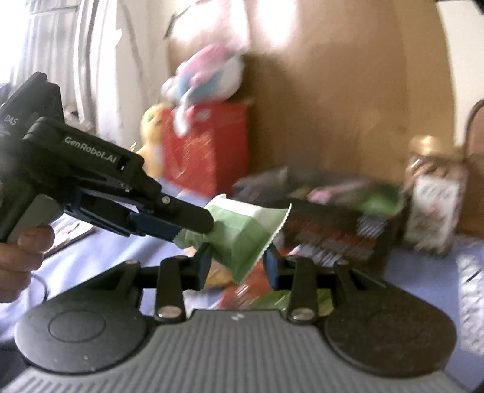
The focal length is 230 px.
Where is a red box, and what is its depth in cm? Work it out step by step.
Position in the image: (207, 160)
Opposite edges: (204, 104), (206, 196)
Apparent size = sqrt((206 - 204)**2 + (196 - 104)**2) = 92 px
Physical size ~ 19.1 cm
Depth = focal length * physical size / apparent size = 230 * 19.1 / 92 = 47.8 cm
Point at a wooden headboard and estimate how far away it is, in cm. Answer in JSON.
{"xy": [343, 79], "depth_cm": 31.7}
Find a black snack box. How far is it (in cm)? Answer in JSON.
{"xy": [351, 219], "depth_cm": 18.9}
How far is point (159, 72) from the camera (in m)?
0.687
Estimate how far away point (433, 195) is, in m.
0.193
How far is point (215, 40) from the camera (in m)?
0.483
